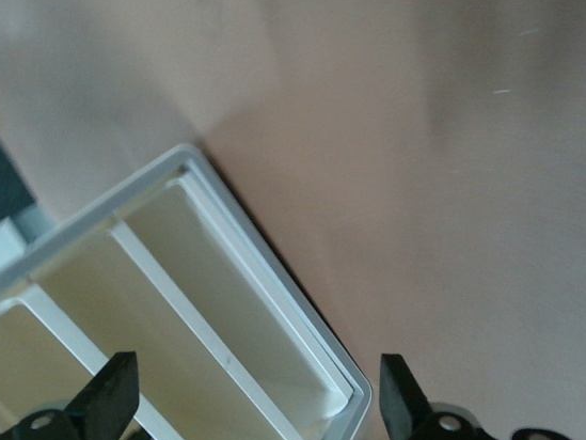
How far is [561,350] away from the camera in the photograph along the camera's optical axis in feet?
0.81

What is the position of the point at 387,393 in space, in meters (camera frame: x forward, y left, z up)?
(0.138, -0.032, -0.058)

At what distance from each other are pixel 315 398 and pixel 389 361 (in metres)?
0.30

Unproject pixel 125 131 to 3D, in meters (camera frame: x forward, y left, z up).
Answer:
(0.390, 0.160, 0.084)

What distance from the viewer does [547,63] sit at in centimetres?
17.0

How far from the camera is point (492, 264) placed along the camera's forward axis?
240 millimetres

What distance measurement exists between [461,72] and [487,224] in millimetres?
85

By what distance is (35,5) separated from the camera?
0.36 m

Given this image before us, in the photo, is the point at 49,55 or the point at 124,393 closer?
the point at 124,393

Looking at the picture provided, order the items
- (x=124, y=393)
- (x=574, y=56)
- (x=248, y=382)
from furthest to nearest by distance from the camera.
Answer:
(x=248, y=382) → (x=574, y=56) → (x=124, y=393)

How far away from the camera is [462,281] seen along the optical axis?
26.0cm

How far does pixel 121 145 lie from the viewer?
1.341 ft

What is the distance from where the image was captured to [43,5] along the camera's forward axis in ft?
1.15

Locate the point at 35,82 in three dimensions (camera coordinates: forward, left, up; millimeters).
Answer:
(439, 279, 149)

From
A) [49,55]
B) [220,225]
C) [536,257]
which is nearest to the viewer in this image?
[536,257]

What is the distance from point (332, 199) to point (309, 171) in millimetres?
25

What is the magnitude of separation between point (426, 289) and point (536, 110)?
0.14 meters

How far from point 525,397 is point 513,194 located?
0.16 m

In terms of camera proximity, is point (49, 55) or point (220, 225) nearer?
point (220, 225)

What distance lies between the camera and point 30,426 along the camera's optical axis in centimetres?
10.2

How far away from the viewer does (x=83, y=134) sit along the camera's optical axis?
44.3cm

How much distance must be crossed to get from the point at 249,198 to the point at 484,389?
229 millimetres

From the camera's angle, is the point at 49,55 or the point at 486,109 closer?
the point at 486,109
